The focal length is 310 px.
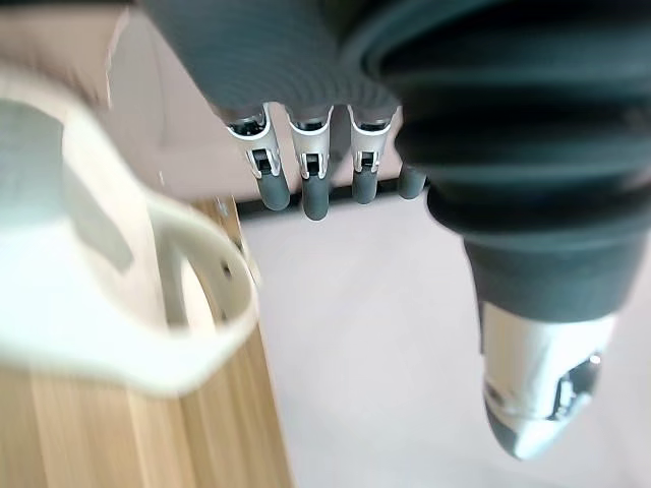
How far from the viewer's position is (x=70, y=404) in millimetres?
149

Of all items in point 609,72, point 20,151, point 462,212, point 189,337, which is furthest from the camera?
point 189,337

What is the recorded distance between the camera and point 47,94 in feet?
0.48

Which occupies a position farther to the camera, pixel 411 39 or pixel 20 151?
pixel 20 151

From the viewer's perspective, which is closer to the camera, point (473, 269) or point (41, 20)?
point (473, 269)

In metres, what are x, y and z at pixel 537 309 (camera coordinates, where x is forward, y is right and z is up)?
(0.062, 0.041, -0.011)

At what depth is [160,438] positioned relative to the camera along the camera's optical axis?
0.20 metres

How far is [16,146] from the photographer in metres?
0.12

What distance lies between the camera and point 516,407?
0.08m

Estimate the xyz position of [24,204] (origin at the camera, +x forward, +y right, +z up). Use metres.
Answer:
(0.121, -0.122, 0.019)

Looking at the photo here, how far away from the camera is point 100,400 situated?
15.7 centimetres

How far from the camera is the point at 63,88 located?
163mm

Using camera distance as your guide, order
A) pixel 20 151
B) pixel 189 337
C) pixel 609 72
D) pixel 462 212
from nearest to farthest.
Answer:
pixel 609 72 → pixel 462 212 → pixel 20 151 → pixel 189 337

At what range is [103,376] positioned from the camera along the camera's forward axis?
0.16 m

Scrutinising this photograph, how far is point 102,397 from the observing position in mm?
157

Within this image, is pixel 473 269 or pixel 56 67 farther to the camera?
pixel 56 67

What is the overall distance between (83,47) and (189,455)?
11.33 inches

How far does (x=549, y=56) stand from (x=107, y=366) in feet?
0.65

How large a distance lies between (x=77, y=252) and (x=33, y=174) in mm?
36

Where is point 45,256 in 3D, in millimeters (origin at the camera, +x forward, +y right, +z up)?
(129, -122, -2)

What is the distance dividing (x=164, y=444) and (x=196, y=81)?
0.752 ft

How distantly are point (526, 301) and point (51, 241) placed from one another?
0.17 m

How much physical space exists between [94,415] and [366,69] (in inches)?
7.73
